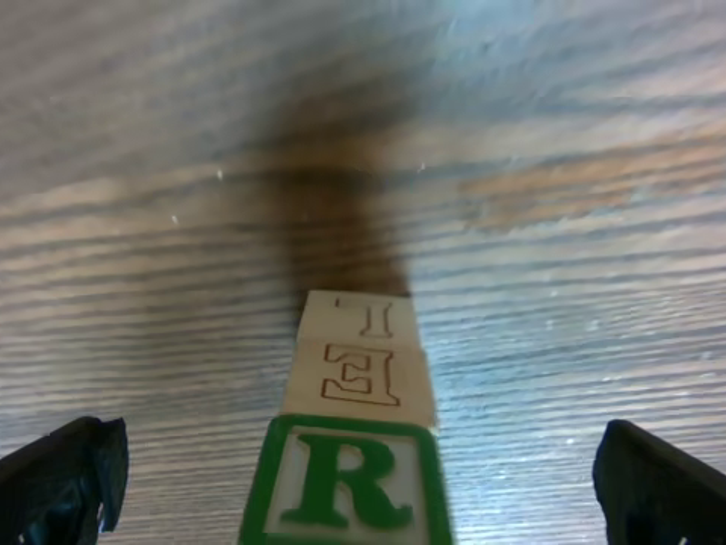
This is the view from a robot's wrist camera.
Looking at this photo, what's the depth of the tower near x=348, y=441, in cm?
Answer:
The tower near x=348, y=441 sits about 8.4 cm away.
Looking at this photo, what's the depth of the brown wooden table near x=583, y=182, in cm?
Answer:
The brown wooden table near x=583, y=182 sits about 13.3 cm away.
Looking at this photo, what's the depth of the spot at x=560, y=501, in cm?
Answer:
The spot at x=560, y=501 sits about 17.3 cm away.
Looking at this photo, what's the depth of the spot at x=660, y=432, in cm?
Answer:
The spot at x=660, y=432 sits about 16.1 cm away.
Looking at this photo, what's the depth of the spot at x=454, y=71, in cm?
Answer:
The spot at x=454, y=71 sits about 12.4 cm away.
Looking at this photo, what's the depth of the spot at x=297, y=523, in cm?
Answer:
The spot at x=297, y=523 sits about 6.7 cm away.
